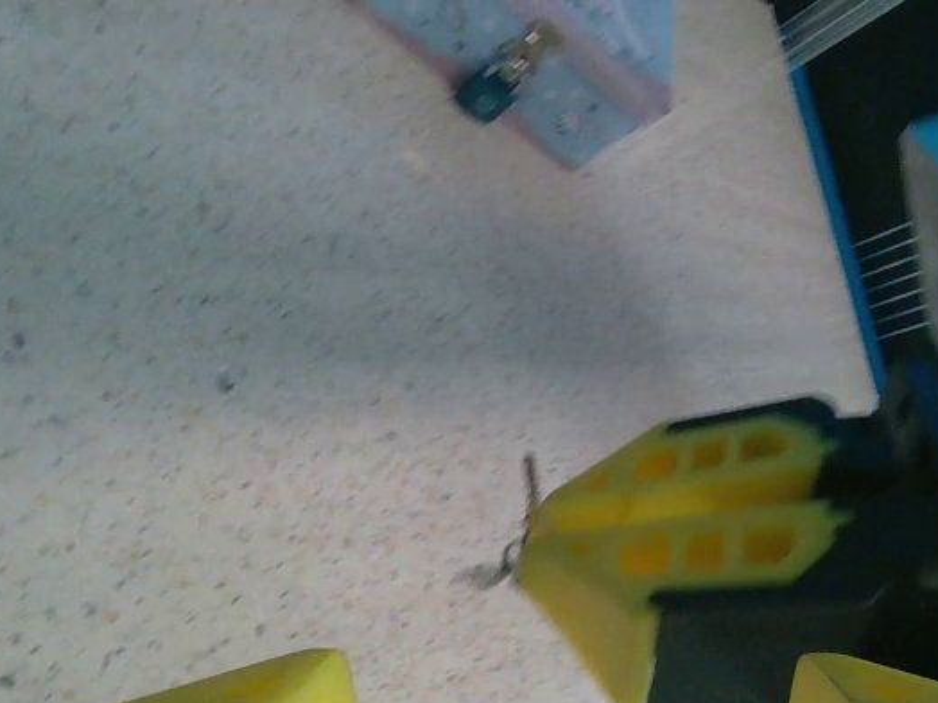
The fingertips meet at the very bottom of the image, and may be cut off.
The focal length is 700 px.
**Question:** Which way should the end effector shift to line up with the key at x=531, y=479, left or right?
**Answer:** left

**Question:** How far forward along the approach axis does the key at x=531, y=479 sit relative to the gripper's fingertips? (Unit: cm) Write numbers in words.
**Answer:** twenty-four centimetres

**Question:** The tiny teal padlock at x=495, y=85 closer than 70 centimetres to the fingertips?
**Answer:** yes

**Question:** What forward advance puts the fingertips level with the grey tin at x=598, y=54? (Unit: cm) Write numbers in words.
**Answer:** thirty-five centimetres

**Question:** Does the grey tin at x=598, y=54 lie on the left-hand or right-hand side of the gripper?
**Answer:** right

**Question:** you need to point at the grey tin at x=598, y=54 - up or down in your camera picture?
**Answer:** up

